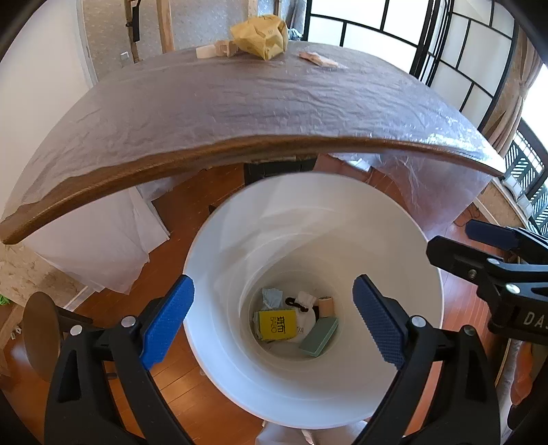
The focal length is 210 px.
Q1. Of the white bin located at column 212, row 233 and the brown roll located at column 326, row 305, is the latter farther from the camera?
A1. yes

Q2. Are the camera and the white card located at column 206, row 52 separated by more than 0.5 meters?
A2. no

Q3. What distance separates the green block located at column 319, row 337 from the camera? Answer in metres. Tell me briefly.
A3. 0.343 meters.

Q4. How far does the camera sit from the table located at column 240, row 110? Answer in metres. Tell me briefly.
A4. Depth: 0.131 meters.

